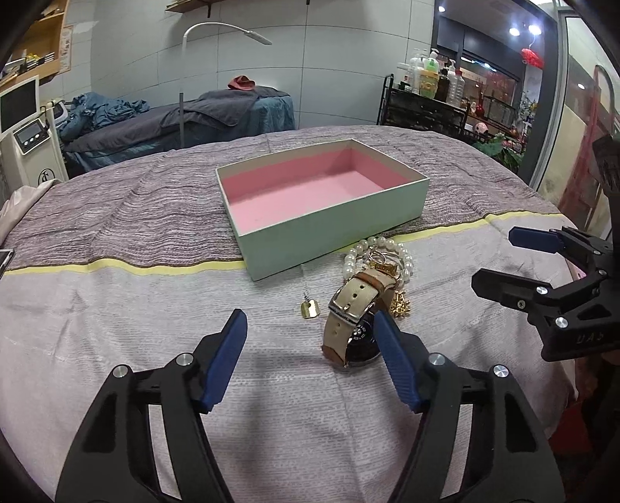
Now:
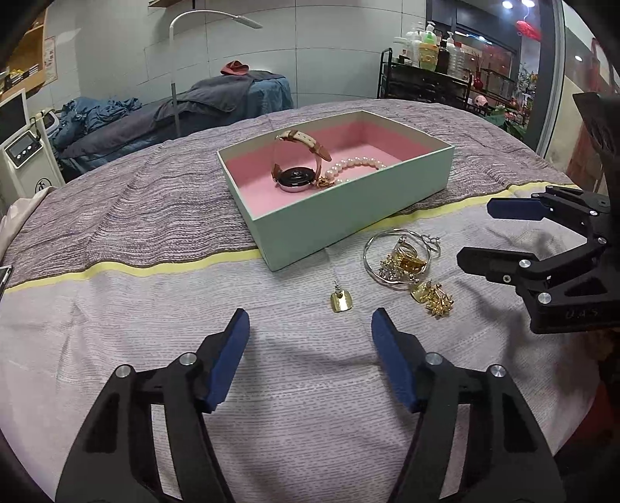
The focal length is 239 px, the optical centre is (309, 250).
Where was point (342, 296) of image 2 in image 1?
[311, 305]
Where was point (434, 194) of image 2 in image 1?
[409, 221]
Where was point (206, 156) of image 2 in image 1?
[206, 170]
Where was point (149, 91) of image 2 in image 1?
[158, 94]
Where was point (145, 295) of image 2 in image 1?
[142, 291]
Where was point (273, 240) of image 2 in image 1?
[255, 254]
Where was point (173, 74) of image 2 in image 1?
[182, 81]
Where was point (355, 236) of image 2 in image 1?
[328, 256]
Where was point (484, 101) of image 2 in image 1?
[485, 128]
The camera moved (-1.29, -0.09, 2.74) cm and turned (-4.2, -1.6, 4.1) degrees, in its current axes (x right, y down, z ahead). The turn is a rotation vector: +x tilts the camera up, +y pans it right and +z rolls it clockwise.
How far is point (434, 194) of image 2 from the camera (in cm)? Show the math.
Match in image 1: (409, 221)
Lens distortion: too large to triangulate
Depth ≈ 21.4 cm
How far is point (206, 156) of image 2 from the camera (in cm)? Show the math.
Match in image 1: (206, 170)
Lens distortion: too large to triangulate
Depth ≈ 32.7 cm
